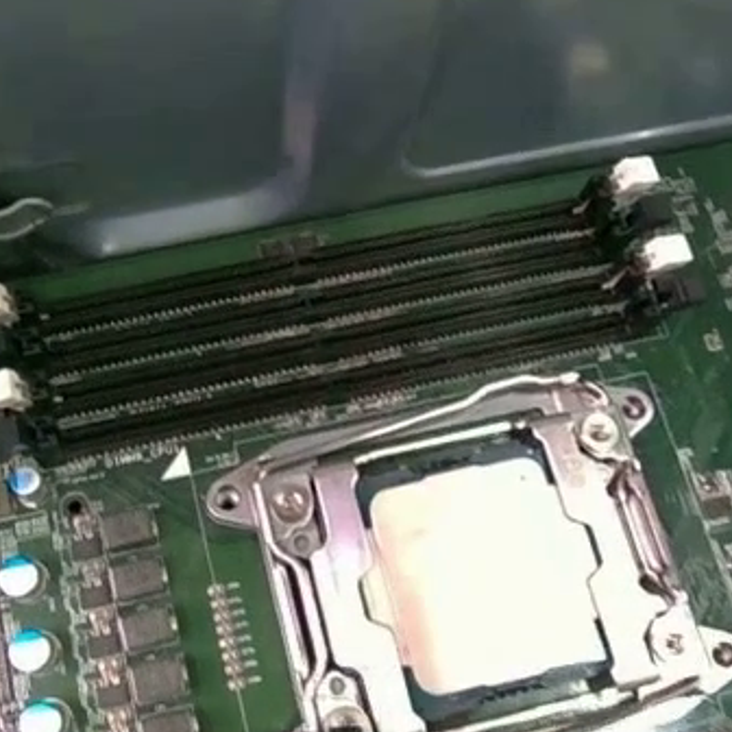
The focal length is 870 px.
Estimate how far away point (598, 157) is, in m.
0.213
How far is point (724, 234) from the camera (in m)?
0.211
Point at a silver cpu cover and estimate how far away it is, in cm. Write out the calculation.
Position in the image: (482, 600)
Endpoints: (285, 639), (659, 522)
Span in the image = √((659 − 285)² + (639 − 522)²) = 392 px
Physical span ≈ 8.3 cm
Distance = focal length × physical span ÷ span in the image = 870 × 8.3 ÷ 392 = 18.4 cm
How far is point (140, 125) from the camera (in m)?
0.167
